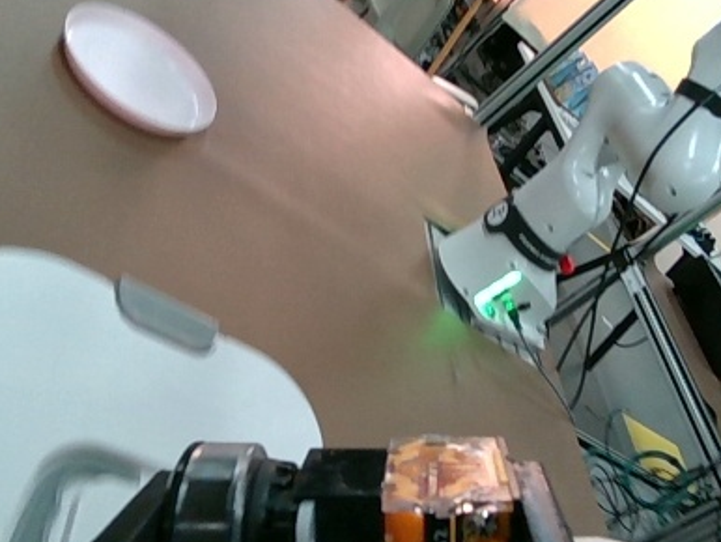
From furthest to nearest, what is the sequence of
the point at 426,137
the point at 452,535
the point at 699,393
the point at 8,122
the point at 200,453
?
the point at 699,393, the point at 426,137, the point at 8,122, the point at 200,453, the point at 452,535

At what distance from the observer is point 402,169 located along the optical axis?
122.1 centimetres

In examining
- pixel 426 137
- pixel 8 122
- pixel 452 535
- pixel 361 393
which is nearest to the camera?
pixel 452 535

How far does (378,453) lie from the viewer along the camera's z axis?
0.486 ft

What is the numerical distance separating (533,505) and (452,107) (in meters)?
1.584

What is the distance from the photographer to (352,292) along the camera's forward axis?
0.880 meters

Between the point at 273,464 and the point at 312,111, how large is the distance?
39.60 inches

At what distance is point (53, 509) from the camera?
325 mm

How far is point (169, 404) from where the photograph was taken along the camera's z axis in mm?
401

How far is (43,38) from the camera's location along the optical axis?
29.90 inches

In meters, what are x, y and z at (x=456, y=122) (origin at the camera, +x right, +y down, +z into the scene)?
(0.216, -0.334, 1.600)

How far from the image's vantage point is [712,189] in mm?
882

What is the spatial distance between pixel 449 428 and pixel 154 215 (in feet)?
1.338

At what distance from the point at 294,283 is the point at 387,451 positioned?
664mm

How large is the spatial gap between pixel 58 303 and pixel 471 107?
59.39 inches

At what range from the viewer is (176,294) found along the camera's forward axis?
26.52 inches

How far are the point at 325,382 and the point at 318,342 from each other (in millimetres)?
49

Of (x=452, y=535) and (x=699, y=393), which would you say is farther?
(x=699, y=393)

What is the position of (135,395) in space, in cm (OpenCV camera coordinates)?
(-11.8, 6.5, 39.0)

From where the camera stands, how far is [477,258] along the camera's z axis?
1.051 metres

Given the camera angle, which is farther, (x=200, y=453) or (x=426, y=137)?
(x=426, y=137)

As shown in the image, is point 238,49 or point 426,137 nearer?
point 238,49

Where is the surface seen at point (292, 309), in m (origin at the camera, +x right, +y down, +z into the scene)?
(-0.072, 0.040, 0.781)
